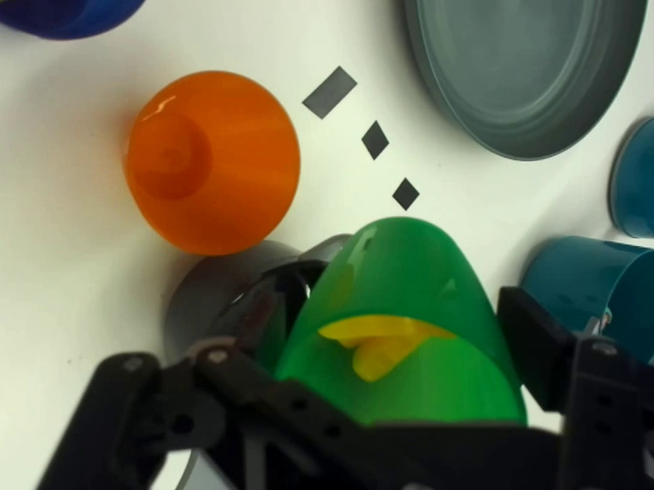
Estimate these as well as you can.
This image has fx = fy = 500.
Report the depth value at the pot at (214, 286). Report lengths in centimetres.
Roughly 27.8 centimetres.
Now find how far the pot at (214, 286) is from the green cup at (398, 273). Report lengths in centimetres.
Roughly 14.4 centimetres.
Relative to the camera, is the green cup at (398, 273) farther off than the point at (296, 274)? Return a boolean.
False
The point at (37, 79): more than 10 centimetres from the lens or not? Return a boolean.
True
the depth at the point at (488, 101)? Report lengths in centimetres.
Roughly 39.1 centimetres.
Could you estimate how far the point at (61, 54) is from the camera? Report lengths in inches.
Roughly 9.3 inches.
